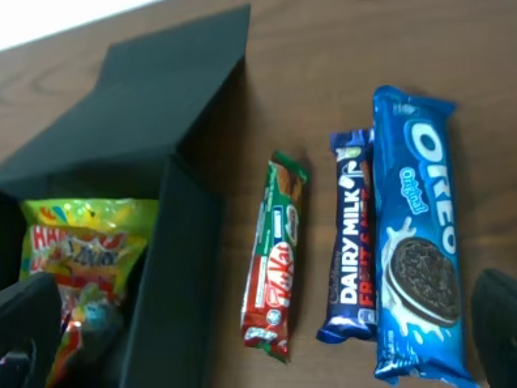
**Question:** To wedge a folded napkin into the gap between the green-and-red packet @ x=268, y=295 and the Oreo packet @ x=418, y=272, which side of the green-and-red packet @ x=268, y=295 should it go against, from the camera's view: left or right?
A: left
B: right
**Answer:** B

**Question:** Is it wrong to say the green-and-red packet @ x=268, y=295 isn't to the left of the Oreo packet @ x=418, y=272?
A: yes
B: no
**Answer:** A

